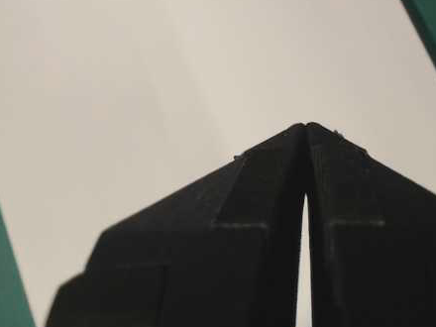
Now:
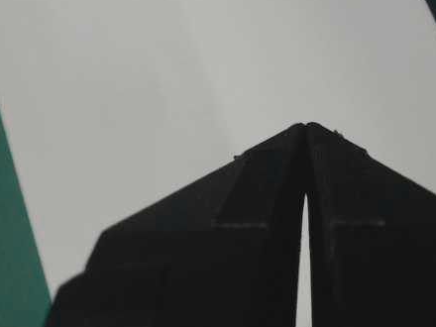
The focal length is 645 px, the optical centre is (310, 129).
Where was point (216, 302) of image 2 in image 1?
on the gripper
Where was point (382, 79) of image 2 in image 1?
[359, 81]
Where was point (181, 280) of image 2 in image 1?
on the gripper
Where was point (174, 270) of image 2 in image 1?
on the gripper
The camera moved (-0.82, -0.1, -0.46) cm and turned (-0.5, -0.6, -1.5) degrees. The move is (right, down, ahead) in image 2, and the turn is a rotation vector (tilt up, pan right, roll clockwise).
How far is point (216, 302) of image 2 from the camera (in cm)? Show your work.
Match in image 1: it moves with the camera, so can't triangulate
Depth ≈ 6.8 cm
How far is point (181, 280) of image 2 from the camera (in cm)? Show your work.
Match in image 1: it moves with the camera, so can't triangulate
Depth ≈ 7.2 cm
